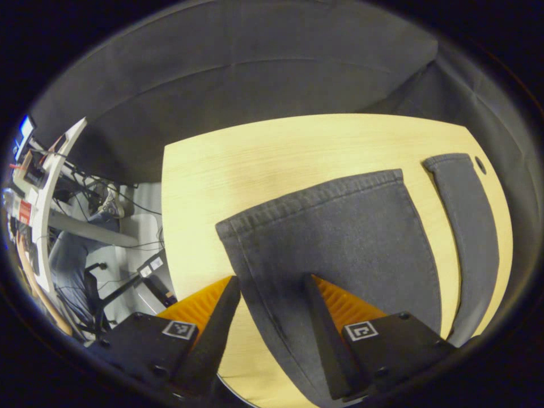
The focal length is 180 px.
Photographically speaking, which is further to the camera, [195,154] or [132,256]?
[132,256]

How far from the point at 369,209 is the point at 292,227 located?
0.086 m

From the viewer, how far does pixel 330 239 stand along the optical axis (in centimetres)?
16.2

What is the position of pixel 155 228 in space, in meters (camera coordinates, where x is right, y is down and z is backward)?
(-0.736, 0.169, -0.968)

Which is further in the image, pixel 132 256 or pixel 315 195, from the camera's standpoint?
pixel 132 256

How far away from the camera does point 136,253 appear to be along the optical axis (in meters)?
0.908

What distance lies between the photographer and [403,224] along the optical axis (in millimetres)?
167

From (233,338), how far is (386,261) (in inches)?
7.17

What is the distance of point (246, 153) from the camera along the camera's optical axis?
201mm

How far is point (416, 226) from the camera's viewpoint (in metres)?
0.167

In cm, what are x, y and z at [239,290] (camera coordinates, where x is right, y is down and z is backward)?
(-2.8, 8.6, -14.0)

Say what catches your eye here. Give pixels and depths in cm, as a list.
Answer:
- light wooden table (257, 164): 19.6 cm

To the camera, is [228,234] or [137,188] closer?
[228,234]

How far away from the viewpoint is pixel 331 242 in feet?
0.529

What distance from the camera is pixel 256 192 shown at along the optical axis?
0.186m

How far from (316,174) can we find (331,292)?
13.7 cm

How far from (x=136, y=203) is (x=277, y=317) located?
127.8cm

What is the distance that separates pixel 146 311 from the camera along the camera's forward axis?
0.802m
